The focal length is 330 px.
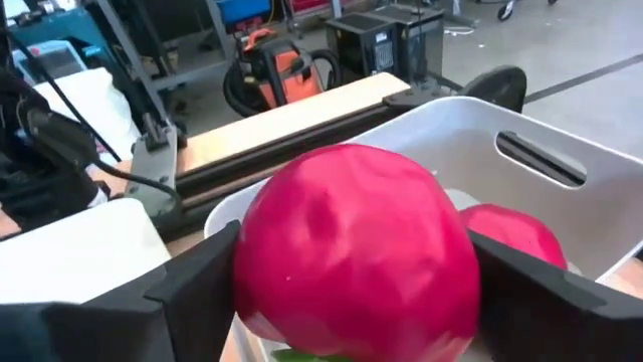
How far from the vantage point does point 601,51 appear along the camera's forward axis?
2.12 m

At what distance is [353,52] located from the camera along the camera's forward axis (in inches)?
72.70

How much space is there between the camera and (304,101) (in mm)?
461

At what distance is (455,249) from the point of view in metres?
0.08

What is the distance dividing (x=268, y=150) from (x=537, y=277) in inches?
12.09

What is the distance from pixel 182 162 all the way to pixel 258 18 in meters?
3.26

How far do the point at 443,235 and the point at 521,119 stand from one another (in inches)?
6.24

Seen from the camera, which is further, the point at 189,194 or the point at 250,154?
the point at 250,154

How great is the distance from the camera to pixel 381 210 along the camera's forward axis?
0.08 meters

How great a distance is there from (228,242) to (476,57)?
2754 millimetres

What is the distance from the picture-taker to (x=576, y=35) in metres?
2.37

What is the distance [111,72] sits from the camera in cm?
192.8

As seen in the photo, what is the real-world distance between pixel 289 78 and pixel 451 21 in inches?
87.35

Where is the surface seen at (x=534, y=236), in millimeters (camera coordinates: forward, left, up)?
(148, -97, -25)

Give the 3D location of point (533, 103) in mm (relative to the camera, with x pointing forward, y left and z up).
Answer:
(1814, -1182, 443)

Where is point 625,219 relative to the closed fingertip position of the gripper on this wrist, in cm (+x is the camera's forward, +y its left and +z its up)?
(4.4, -13.2, 0.1)

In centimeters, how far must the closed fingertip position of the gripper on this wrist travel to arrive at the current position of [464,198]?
17.3

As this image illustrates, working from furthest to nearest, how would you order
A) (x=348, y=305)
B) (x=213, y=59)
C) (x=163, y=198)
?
1. (x=213, y=59)
2. (x=163, y=198)
3. (x=348, y=305)

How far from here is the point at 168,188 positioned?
31.0 cm

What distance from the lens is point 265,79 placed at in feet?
5.53

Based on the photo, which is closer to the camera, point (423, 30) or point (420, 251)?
point (420, 251)

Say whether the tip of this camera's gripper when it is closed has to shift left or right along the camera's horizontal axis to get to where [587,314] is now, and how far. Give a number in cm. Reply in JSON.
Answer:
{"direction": "right", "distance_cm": 3.8}

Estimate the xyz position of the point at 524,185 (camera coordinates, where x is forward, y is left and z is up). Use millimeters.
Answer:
(205, -128, -2)

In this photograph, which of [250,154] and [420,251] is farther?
[250,154]

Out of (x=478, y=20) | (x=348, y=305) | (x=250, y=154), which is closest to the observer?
(x=348, y=305)

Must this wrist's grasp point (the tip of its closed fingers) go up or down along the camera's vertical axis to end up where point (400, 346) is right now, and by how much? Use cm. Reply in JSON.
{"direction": "down", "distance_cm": 1.8}

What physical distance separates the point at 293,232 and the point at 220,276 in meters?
0.02
